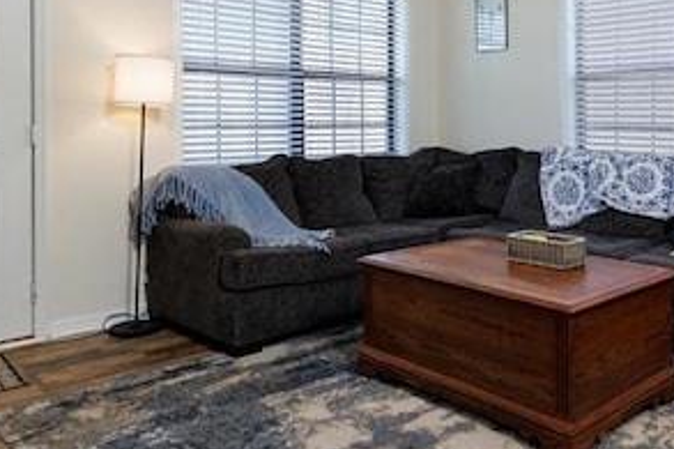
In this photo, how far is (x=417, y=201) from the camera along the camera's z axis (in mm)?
4638

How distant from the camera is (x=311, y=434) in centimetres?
257

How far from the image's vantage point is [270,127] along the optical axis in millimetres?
4611

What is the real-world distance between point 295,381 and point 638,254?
1681 millimetres

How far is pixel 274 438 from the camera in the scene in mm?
2558

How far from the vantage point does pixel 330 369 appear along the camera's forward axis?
125 inches

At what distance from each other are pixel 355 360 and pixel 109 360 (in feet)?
3.71

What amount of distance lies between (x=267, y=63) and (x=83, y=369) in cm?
211

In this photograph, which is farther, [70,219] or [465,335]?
[70,219]

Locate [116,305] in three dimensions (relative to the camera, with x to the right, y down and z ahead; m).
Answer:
(-1.14, 0.40, 4.05)

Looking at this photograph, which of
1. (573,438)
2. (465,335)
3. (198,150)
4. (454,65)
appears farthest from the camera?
(454,65)

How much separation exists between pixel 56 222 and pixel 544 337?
2.60 m

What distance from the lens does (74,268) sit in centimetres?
390

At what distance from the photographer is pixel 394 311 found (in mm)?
2947

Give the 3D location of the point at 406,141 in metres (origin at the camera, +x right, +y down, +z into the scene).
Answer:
(0.54, -0.64, 5.30)

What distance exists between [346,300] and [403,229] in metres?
0.62

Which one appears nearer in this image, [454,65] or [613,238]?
[613,238]

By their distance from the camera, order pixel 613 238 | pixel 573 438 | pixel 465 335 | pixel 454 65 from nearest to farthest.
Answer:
pixel 573 438 → pixel 465 335 → pixel 613 238 → pixel 454 65

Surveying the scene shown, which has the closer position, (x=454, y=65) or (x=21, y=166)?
(x=21, y=166)

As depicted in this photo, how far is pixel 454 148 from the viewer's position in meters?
5.31

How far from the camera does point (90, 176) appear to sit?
12.7 ft

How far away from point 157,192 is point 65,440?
1.48 m

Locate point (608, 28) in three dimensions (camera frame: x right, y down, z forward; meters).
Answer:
(1.77, -1.27, 4.21)
